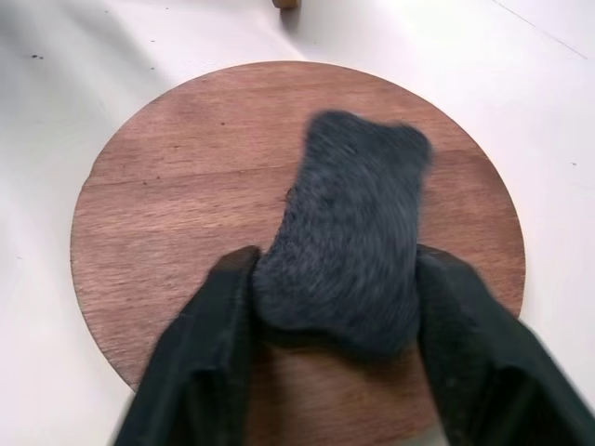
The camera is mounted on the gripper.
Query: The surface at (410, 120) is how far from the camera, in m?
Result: Approx. 0.145m.
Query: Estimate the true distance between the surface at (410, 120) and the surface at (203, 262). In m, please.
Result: Approx. 0.097m.
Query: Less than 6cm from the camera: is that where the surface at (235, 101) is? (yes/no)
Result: No.
